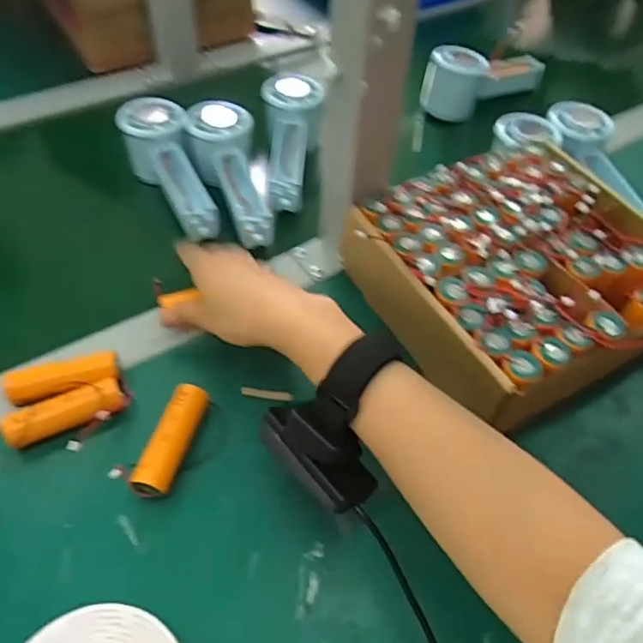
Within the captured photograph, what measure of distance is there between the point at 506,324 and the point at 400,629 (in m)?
0.188

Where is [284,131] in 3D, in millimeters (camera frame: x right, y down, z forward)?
(-36, -182, 537)

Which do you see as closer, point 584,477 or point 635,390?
point 584,477

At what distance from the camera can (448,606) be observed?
316 mm

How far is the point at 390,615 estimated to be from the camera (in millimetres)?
312

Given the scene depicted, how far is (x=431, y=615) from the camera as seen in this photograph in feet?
1.028

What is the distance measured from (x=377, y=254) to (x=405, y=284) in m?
0.032

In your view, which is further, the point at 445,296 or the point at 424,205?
the point at 424,205

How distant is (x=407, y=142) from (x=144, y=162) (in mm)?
308

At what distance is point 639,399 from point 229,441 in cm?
30.2

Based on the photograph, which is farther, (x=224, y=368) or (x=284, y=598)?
(x=224, y=368)

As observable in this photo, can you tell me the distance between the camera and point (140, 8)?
614mm

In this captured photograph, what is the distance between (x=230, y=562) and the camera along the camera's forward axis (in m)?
0.326

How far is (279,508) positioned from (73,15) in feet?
1.781

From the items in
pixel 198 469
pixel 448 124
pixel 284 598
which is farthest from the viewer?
pixel 448 124

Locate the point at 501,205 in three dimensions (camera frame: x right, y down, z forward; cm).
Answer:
(13.6, -8.8, 42.4)

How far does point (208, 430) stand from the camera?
1.247 ft

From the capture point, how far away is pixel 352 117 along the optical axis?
14.65 inches

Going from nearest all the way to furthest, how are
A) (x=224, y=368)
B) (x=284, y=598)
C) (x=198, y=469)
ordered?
(x=284, y=598), (x=198, y=469), (x=224, y=368)

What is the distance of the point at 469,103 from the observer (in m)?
0.622

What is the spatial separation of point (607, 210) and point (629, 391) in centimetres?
13.8

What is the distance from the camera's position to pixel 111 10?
0.602 metres

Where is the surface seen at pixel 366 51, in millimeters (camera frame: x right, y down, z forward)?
(27, -162, 338)
